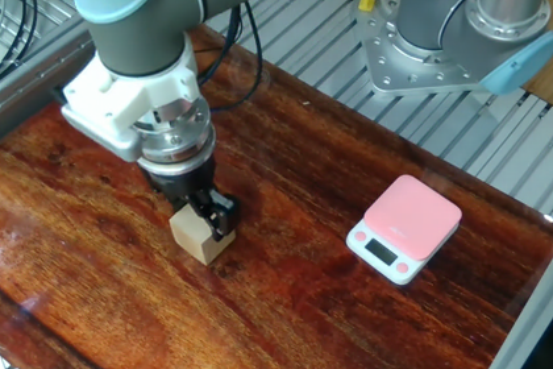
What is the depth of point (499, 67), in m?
0.862
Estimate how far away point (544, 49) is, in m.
0.855
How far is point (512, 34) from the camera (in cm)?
82.1
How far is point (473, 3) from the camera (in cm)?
84.6
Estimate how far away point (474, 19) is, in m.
0.840
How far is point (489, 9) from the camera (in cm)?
80.7
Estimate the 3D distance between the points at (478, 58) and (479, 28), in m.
0.052
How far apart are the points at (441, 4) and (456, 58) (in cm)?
8.2
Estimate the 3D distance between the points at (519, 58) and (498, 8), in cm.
8.3
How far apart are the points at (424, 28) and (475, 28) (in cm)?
12.1
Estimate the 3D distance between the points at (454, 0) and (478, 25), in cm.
8.3
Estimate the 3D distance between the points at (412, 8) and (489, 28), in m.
0.160
